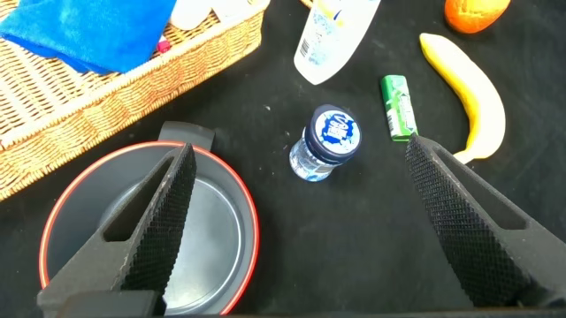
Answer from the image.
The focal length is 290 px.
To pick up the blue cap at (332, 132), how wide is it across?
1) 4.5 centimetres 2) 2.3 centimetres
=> 1
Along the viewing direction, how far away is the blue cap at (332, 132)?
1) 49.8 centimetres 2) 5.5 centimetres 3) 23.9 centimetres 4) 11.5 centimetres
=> 3
